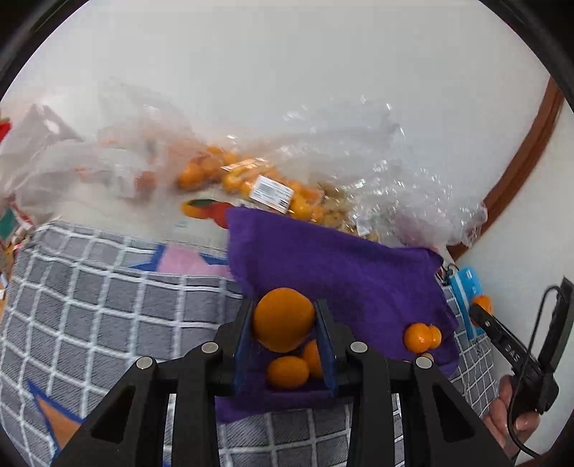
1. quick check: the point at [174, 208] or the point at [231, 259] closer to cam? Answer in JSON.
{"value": "point at [231, 259]"}
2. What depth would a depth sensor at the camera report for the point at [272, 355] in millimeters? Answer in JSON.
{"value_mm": 186}
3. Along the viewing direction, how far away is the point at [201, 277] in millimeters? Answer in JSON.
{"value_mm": 214}
